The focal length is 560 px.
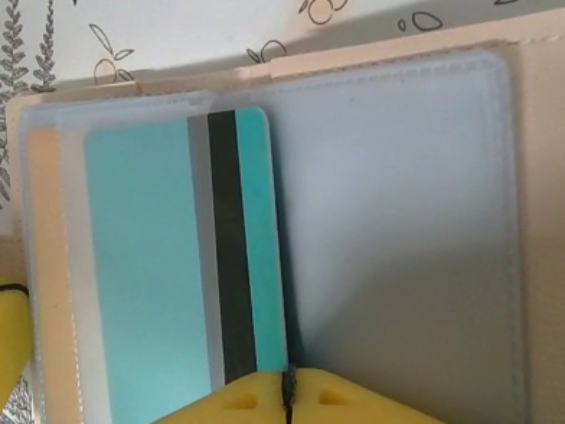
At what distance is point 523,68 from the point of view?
0.08 m

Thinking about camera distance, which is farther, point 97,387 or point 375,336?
point 97,387

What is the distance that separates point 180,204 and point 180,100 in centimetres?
2.0

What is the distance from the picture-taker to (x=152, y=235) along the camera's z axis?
11.4 centimetres

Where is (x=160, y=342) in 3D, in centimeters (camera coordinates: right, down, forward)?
(-2.5, 2.7, 11.6)

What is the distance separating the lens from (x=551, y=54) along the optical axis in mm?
74

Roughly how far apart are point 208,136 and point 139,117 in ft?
0.07

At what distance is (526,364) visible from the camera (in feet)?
0.26

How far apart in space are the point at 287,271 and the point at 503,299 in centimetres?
3.6

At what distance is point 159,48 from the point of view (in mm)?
125

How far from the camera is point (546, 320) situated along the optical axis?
77mm

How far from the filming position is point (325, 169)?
0.09m

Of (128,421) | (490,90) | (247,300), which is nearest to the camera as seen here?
(490,90)

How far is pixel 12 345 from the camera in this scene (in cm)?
14.9

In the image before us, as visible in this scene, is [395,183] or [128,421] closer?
[395,183]

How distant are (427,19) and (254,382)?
0.06 metres

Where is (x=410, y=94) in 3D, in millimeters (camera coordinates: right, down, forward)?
(19, -17, 82)

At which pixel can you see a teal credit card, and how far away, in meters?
(153,257), 0.114 meters
